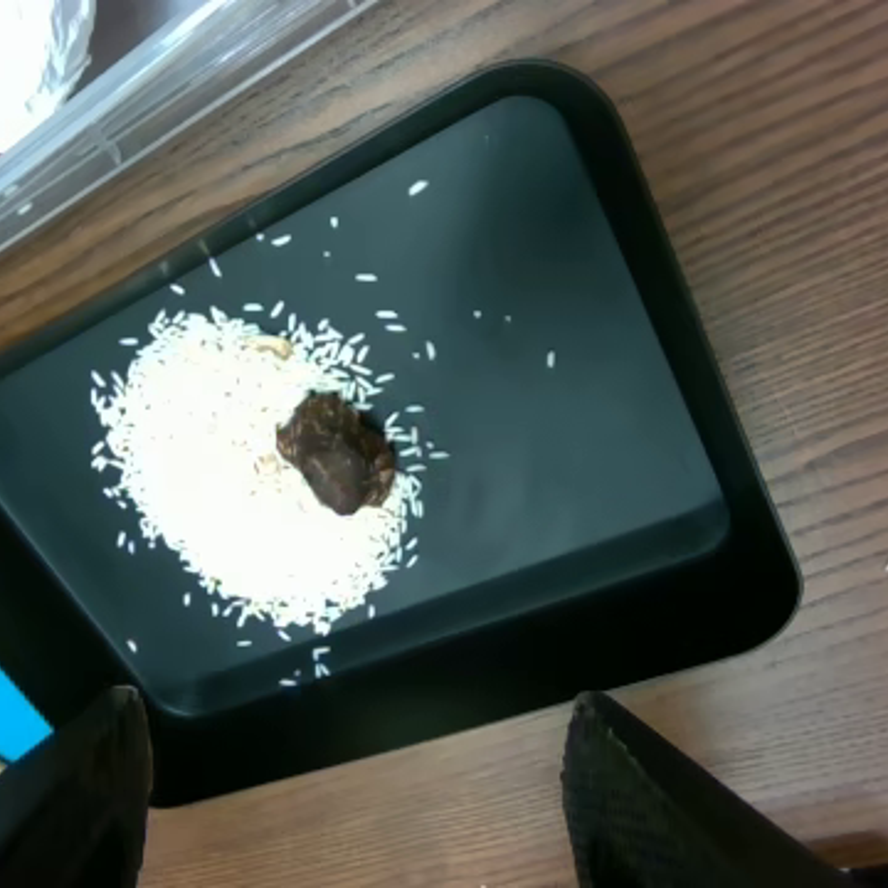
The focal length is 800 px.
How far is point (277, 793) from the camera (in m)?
0.371
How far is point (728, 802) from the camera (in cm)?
6.7
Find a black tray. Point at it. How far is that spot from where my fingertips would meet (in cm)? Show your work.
Where the fingertips would meet: at (351, 734), depth ≈ 9.5 cm
Black tray: at (603, 575), depth ≈ 28.6 cm
Ahead = object depth - fingertip depth = 28.6 - 9.5 = 19.1 cm
Right of the fingertips ≈ 9.0 cm
Down from the fingertips ≈ 1.4 cm
Distance = sqrt(ahead^2 + right^2 + down^2) = sqrt(19.1^2 + 9.0^2 + 1.4^2) = 21.2 cm
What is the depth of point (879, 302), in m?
0.232
